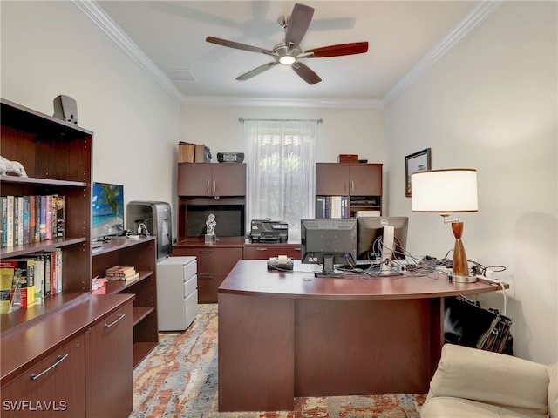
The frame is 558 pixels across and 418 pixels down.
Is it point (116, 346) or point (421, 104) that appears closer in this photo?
point (116, 346)

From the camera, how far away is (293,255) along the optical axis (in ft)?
12.4

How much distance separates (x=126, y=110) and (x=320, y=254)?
93.2 inches

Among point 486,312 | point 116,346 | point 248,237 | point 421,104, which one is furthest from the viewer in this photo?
point 248,237

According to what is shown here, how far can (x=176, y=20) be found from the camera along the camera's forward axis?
2.42 m

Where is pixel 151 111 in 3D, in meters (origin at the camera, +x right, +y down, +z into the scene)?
(-1.52, -1.16, 3.33)

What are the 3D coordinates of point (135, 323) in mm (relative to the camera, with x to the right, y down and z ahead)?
(-1135, 907, 2219)

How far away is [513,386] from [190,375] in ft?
6.66

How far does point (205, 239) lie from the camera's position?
13.1ft

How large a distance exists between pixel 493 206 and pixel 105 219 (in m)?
3.15

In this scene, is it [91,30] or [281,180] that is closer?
[91,30]

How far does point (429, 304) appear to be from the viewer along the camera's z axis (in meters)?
1.97

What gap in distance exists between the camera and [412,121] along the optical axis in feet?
11.4

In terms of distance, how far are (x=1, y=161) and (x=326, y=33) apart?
2.58m

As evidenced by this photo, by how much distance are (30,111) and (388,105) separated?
4.21 m

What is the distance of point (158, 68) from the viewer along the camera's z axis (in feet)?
10.7

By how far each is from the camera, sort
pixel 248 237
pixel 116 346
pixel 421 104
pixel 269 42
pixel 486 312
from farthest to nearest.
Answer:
1. pixel 248 237
2. pixel 421 104
3. pixel 269 42
4. pixel 486 312
5. pixel 116 346

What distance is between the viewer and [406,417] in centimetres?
176

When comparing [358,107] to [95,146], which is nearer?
[95,146]

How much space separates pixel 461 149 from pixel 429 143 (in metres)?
0.58

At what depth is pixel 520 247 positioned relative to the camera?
1948 mm

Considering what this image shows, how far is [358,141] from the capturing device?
14.4 feet

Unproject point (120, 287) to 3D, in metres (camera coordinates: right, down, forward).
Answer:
(-1.18, 0.59, 2.09)
